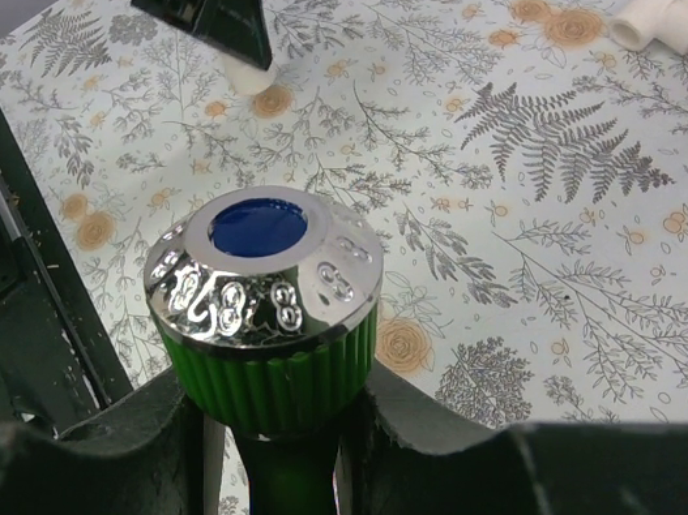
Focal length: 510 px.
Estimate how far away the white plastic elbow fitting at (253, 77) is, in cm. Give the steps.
Actual size ≈ 4.0 cm
Endpoints: (225, 72), (273, 81)
Apparent size = √((273 - 225)² + (81 - 72)²) = 49 px
Depth = focal length · actual size / apparent size = 510 · 4.0 / 49 = 41.6 cm
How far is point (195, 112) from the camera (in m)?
0.496
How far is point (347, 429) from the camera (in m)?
0.114
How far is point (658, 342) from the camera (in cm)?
31.4
